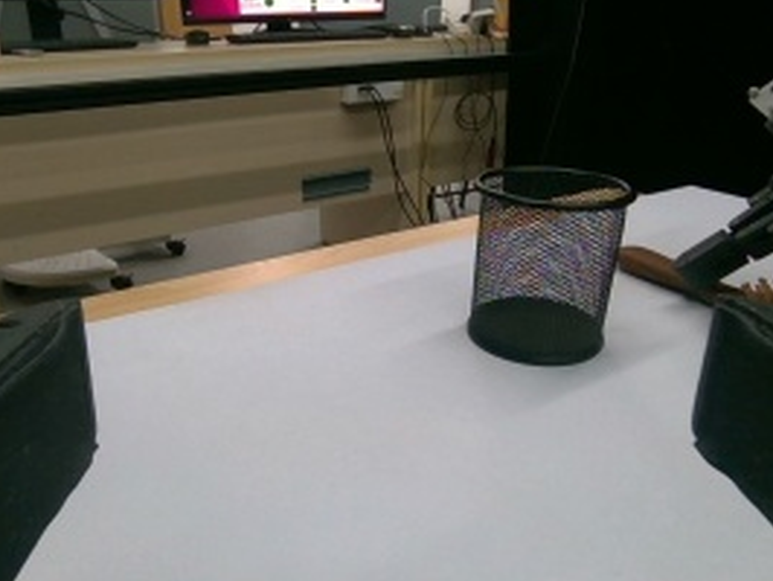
Does the cup have a width larger than 0.2m? Reply YES or NO.

NO.

Need the cup's length.

Approximately 0.125m.

Guess how far the cup is from the lens.

Approximately 0.342m.

